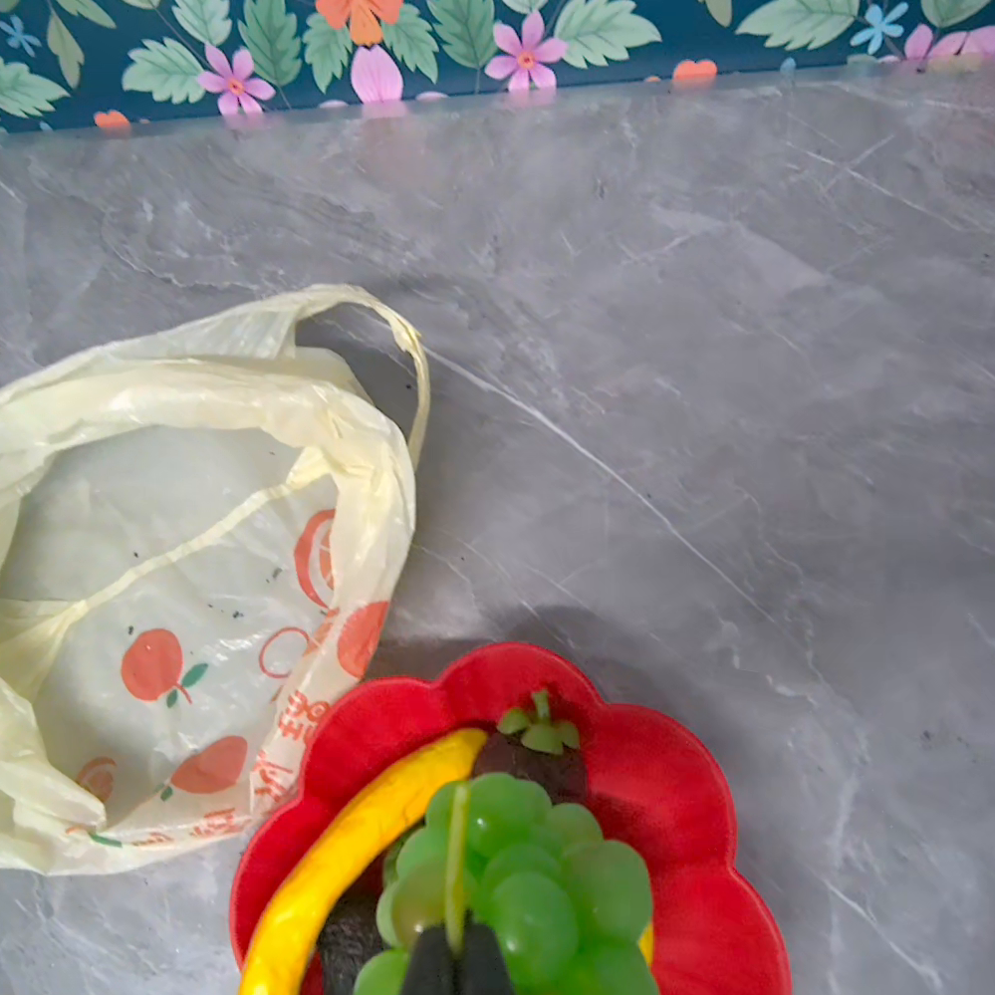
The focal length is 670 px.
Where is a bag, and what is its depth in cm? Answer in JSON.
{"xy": [158, 516], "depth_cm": 46.3}
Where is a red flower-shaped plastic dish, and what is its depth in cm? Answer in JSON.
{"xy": [662, 799], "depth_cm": 33.5}
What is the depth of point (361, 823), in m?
0.321
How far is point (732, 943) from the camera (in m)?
0.301
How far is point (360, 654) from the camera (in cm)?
35.8
